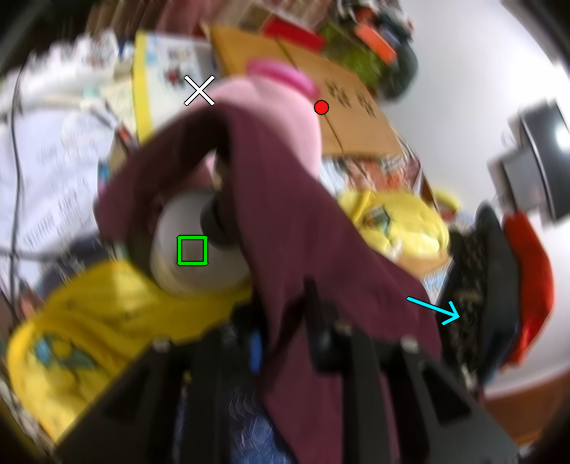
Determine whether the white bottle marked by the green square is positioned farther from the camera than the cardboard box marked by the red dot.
Nope.
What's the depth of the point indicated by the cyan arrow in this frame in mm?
Depth: 239 mm.
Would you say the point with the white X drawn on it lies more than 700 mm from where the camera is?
Nope.
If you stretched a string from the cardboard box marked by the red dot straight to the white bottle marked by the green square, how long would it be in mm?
345 mm
